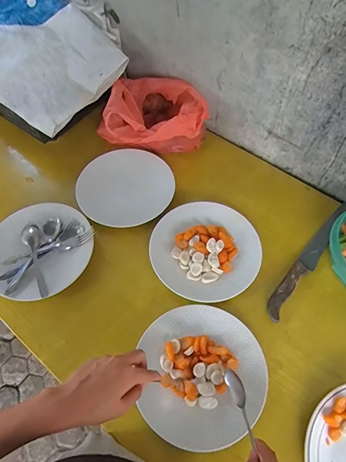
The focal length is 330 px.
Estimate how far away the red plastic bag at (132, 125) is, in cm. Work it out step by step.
Edge pixels: (102, 115), (208, 115)
Real size ~ 24.4 cm
Size in the image = 208 - 102 = 106 px
Depth = focal length * real size / size in the image = 330 * 24.4 / 106 = 76.0 cm
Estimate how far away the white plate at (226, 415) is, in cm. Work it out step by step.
Edge pixels: (202, 305), (202, 453)
Real size ~ 22.9 cm
Size in the image = 453 - 305 = 148 px
Depth = focal length * real size / size in the image = 330 * 22.9 / 148 = 51.1 cm
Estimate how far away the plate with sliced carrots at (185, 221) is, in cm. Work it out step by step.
Edge pixels: (148, 252), (262, 252)
Real size ~ 21.7 cm
Size in the image = 262 - 148 = 114 px
Depth = focal length * real size / size in the image = 330 * 21.7 / 114 = 62.8 cm
